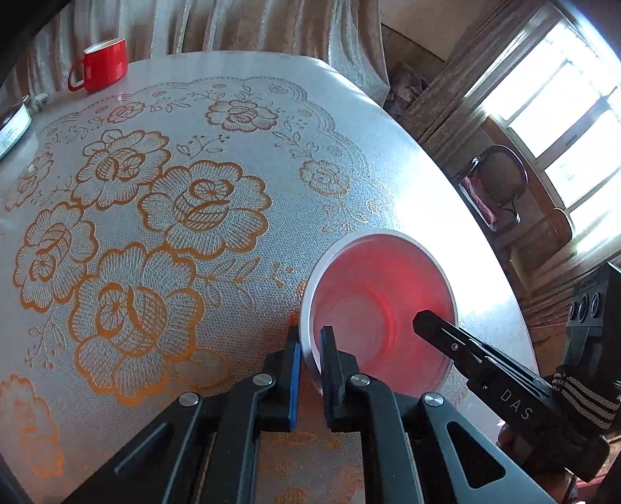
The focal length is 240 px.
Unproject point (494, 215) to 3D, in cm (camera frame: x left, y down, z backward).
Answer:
(-141.7, -42.2, -137.3)

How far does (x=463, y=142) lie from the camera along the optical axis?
61.43 inches

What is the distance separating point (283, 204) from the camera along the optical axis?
20.6 cm

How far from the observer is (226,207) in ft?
0.61

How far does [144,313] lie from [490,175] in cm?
212.4

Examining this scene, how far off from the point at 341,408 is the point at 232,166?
8.55 inches

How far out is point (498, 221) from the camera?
4.443 feet

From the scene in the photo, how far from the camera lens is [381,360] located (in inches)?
6.69

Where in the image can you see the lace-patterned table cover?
(163,217)

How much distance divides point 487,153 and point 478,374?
79.54 inches

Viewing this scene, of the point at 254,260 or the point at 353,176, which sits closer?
the point at 254,260

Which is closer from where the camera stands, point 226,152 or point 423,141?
point 226,152

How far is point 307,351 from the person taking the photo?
0.344ft

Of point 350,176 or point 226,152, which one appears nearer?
point 226,152

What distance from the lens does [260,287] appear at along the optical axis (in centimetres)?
16.8

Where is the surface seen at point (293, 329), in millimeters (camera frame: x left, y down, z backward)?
(7, 29, -114)

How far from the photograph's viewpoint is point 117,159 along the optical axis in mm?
164

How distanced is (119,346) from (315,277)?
0.449 feet
